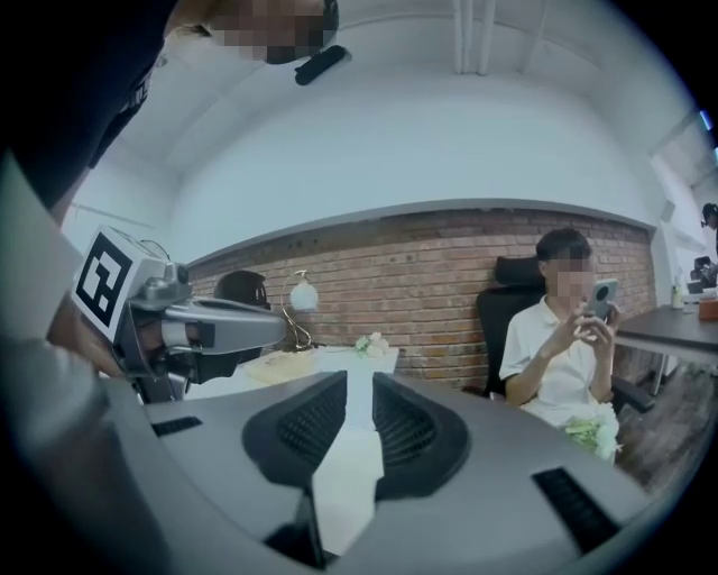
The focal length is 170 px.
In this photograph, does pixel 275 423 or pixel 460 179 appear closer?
pixel 275 423

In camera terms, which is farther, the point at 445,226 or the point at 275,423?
the point at 445,226

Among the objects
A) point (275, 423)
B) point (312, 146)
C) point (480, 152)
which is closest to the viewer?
point (275, 423)

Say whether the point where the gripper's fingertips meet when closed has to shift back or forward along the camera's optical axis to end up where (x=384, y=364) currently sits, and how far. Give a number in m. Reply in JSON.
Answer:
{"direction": "forward", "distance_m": 0.503}

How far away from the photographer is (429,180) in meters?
0.71

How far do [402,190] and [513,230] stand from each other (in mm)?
642

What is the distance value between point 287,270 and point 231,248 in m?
0.56

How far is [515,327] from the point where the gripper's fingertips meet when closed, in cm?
69.0

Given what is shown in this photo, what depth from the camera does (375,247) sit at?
0.90 meters

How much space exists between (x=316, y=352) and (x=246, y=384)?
401 millimetres

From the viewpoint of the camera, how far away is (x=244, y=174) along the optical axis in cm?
109.0

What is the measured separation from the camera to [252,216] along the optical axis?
99.6cm

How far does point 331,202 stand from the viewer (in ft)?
2.74

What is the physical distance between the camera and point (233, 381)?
1.426 ft

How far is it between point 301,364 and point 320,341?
0.45m

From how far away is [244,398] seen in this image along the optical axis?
0.06 metres

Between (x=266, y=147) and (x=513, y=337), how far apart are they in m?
1.98

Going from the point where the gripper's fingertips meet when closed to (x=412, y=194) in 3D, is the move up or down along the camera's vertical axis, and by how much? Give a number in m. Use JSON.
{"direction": "up", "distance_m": 0.500}

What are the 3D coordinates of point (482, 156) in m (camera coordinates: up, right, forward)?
(0.698, 0.641, 0.642)

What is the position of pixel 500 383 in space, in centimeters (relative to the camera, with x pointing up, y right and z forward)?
(-38.4, 56.4, 51.6)

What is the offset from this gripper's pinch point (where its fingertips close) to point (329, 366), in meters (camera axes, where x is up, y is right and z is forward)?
(-0.249, -0.118, 0.508)

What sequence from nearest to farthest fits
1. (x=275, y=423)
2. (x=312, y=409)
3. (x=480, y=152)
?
(x=275, y=423) → (x=312, y=409) → (x=480, y=152)

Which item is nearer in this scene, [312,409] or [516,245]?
[312,409]

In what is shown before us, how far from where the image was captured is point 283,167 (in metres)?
0.96

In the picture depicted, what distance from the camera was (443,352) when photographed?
2.514 feet

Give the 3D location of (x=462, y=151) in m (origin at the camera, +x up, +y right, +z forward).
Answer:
(0.732, 0.538, 0.672)

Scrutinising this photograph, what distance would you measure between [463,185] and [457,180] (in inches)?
1.73
